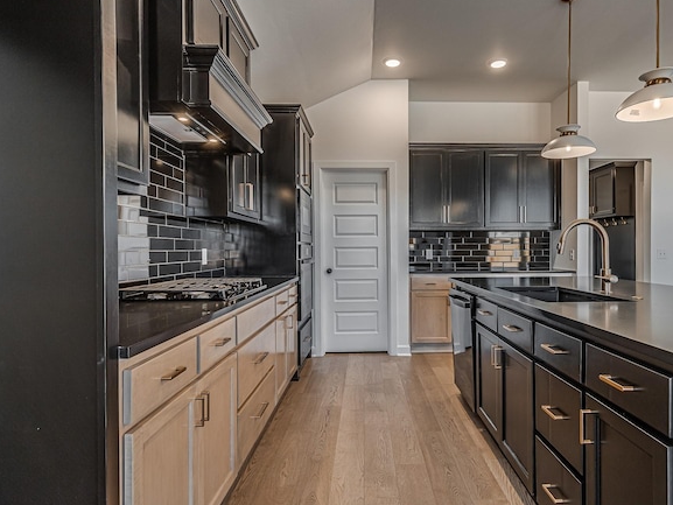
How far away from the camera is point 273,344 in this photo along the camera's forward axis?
2.68 m

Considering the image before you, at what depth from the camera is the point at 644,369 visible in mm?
1040

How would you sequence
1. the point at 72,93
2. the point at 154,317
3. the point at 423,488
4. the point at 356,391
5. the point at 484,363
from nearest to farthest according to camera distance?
1. the point at 72,93
2. the point at 154,317
3. the point at 423,488
4. the point at 484,363
5. the point at 356,391

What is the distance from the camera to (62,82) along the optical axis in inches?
39.1

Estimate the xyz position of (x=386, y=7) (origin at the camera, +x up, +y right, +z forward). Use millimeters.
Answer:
(1836, 378, 3192)

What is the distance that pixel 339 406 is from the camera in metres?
3.05

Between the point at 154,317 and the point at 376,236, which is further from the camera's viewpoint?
the point at 376,236

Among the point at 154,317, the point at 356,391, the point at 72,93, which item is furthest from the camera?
the point at 356,391

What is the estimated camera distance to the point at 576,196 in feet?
14.8

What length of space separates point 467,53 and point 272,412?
3.46 meters

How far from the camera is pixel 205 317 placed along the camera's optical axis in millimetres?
1498

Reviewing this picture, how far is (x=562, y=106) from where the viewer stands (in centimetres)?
481

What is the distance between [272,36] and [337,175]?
6.11 ft

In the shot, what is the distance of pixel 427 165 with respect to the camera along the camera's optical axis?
187 inches

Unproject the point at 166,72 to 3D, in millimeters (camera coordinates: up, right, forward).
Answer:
(709, -671, 1707)

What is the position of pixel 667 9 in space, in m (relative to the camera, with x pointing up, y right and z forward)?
(1.84, 2.51, 3.16)

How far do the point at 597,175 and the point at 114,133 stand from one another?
233 inches

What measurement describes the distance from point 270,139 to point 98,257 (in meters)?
2.83

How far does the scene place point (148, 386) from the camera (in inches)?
44.7

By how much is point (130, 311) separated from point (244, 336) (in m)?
0.56

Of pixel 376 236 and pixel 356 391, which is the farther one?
pixel 376 236

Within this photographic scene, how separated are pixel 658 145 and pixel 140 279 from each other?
563cm

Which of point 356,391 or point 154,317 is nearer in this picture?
point 154,317
